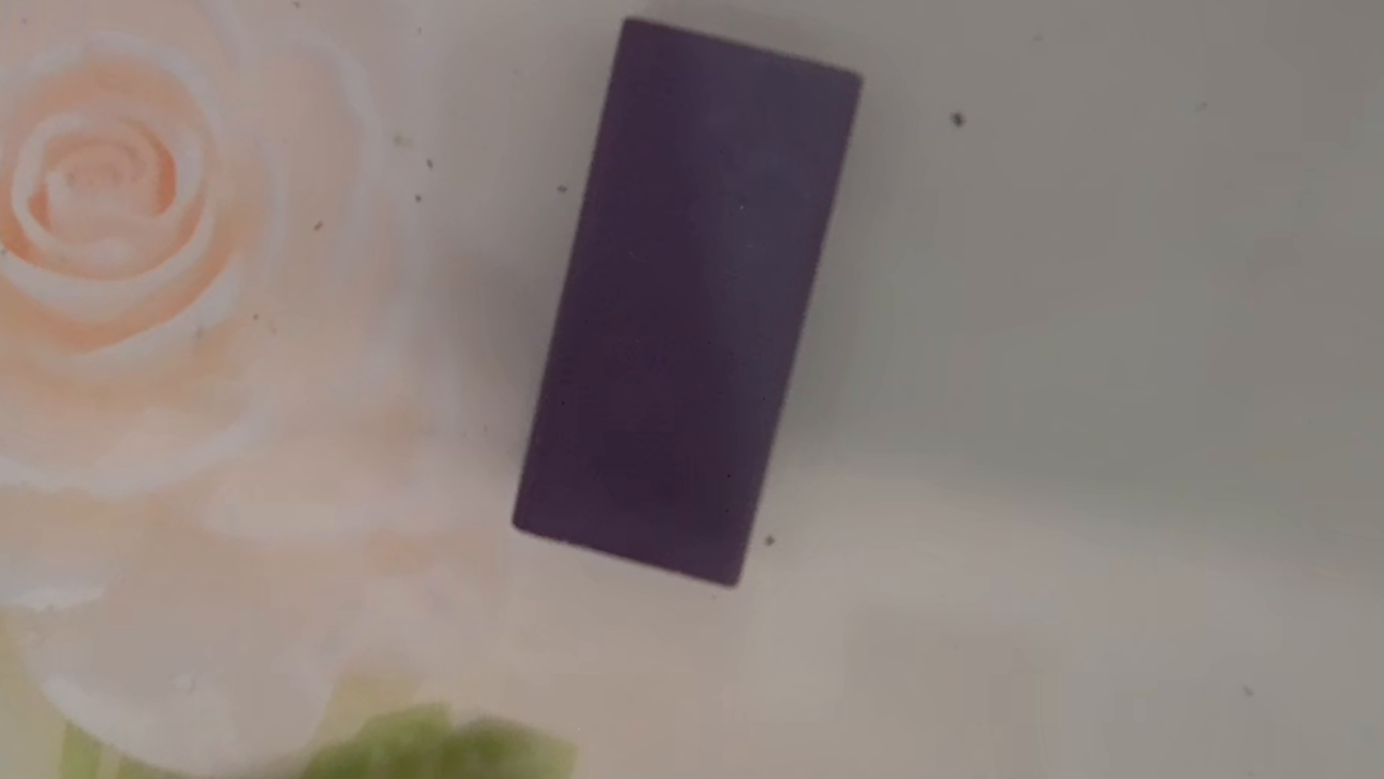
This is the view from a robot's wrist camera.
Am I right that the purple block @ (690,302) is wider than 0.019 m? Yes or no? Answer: Yes
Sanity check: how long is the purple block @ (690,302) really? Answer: ~0.062 m
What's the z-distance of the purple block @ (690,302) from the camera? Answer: ~0.126 m
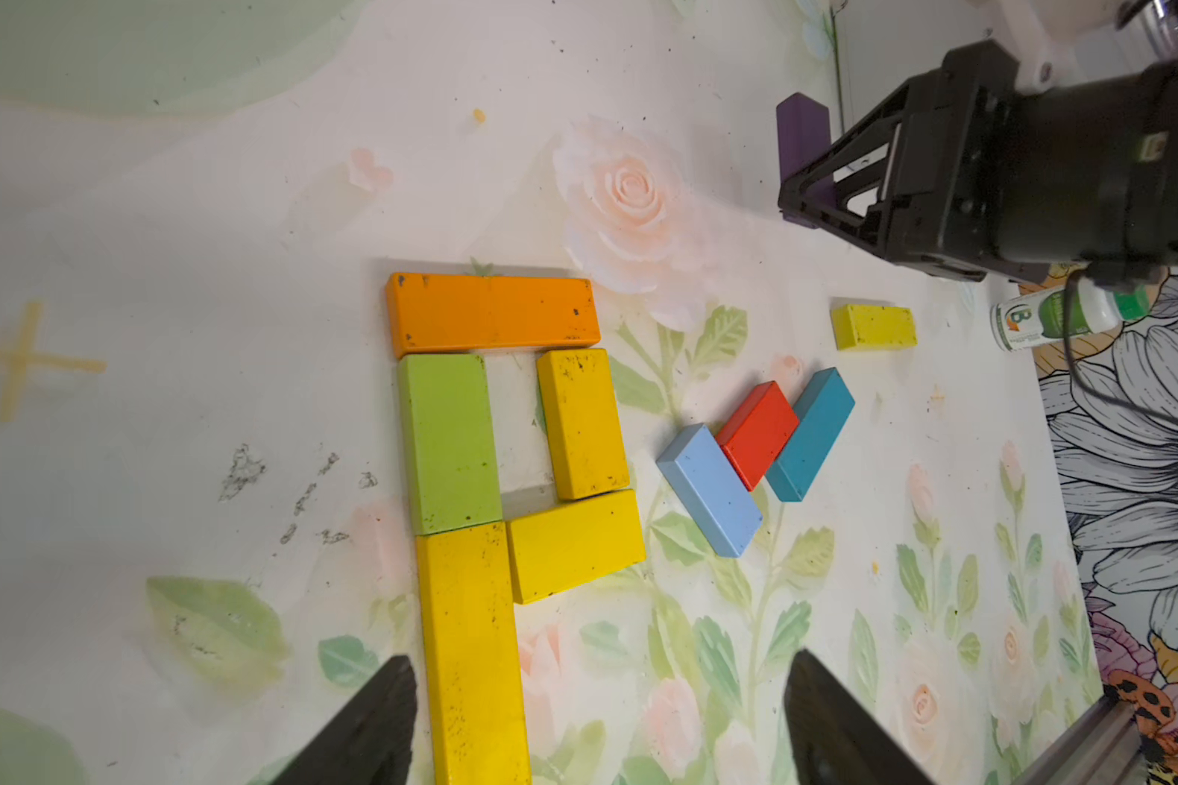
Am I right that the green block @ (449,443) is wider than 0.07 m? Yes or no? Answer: No
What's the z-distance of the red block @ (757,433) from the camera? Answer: ~0.274 m
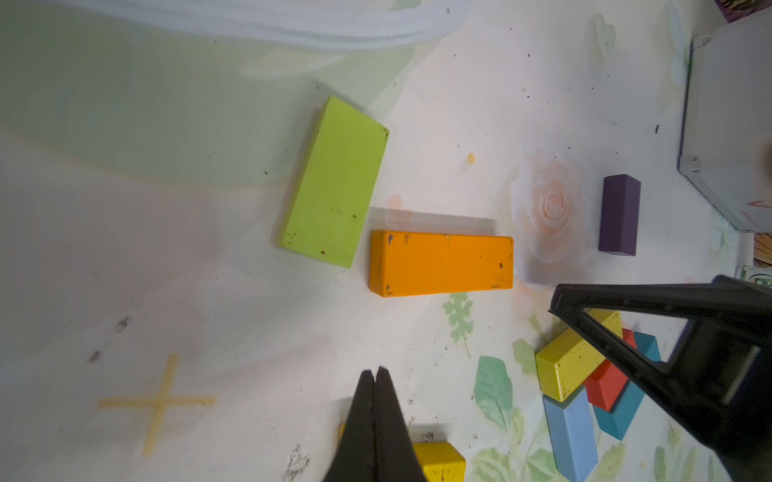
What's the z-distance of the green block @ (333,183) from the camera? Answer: ~0.110 m
